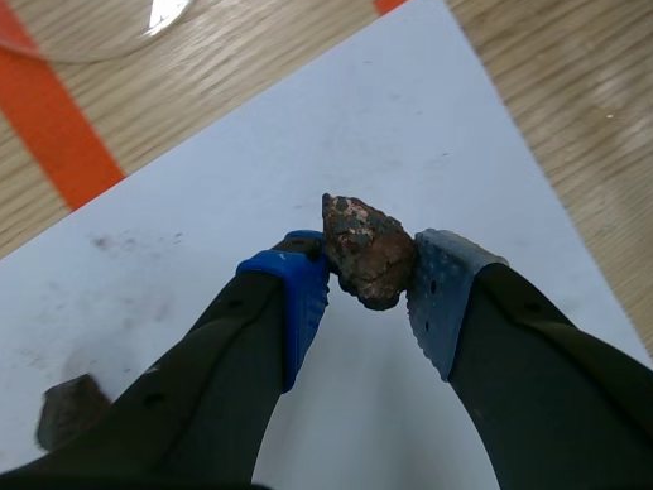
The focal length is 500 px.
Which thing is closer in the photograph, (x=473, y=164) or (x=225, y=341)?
(x=225, y=341)

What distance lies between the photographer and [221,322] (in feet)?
0.320

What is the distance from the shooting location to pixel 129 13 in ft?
0.496

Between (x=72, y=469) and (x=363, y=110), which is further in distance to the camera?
(x=363, y=110)

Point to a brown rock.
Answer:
(366, 248)

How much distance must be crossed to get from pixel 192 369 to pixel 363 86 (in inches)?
4.41

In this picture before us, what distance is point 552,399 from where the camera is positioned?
86 mm

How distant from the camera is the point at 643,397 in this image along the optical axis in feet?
0.240

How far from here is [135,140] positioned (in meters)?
0.153

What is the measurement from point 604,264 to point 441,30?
99mm

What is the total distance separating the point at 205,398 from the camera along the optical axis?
3.07 inches

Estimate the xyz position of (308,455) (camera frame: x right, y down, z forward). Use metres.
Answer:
(-0.006, 0.070, 0.163)

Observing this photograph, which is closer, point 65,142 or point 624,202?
point 65,142

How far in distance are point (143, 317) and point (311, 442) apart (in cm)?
6.8

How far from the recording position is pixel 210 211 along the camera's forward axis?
0.513 ft

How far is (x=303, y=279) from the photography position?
0.124 metres

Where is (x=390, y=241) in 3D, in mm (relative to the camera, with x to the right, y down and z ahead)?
(17, -1, 136)

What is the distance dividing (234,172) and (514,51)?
0.102 m
